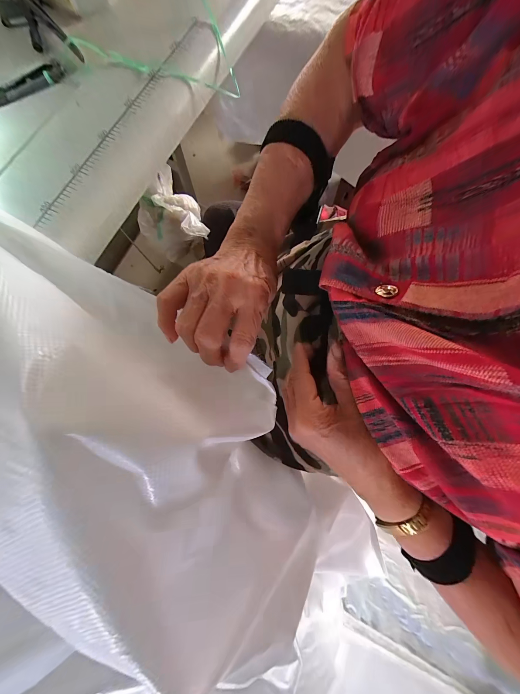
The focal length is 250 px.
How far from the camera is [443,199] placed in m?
0.17

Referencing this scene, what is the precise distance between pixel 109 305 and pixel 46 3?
0.38m

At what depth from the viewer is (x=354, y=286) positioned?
17.7 centimetres

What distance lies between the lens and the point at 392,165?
21.0 cm

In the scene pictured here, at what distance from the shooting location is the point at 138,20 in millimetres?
287

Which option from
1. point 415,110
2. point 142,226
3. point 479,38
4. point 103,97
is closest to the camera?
point 479,38

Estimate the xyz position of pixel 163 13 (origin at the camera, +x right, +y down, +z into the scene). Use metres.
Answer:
(-0.109, -0.374, 0.280)

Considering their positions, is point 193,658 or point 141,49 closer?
point 193,658

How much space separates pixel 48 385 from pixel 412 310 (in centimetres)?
21.7

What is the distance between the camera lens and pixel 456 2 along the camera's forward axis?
0.15m

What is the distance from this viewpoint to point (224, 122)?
0.64 metres

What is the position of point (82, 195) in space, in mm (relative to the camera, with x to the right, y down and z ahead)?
(-182, -154, 255)

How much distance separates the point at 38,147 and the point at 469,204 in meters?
0.39

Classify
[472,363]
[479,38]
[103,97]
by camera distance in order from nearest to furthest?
1. [472,363]
2. [479,38]
3. [103,97]

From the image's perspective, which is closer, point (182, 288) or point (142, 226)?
point (182, 288)

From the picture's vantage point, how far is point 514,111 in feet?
0.44

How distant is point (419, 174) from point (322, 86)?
0.14 meters

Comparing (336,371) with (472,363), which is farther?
(336,371)

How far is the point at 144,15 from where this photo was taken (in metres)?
0.28

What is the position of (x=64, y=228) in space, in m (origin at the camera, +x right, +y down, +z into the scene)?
(-0.194, -0.117, 0.247)

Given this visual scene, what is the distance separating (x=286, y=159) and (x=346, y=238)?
9.7 centimetres

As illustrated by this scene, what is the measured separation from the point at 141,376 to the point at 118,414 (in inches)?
1.28

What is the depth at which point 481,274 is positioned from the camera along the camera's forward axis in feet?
0.47
